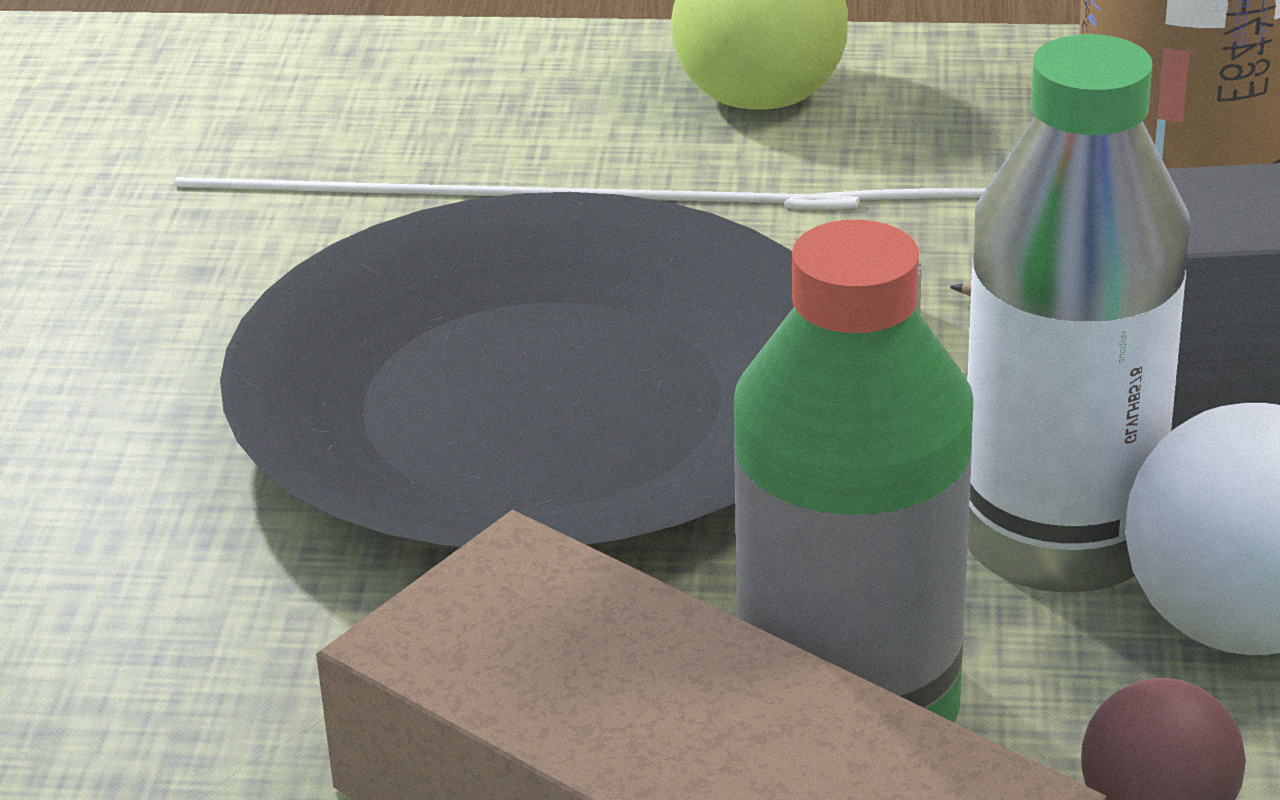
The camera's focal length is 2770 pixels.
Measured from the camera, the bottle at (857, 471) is 658 mm away.
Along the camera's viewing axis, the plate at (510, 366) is 863 mm out.
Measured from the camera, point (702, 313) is 877 mm away.
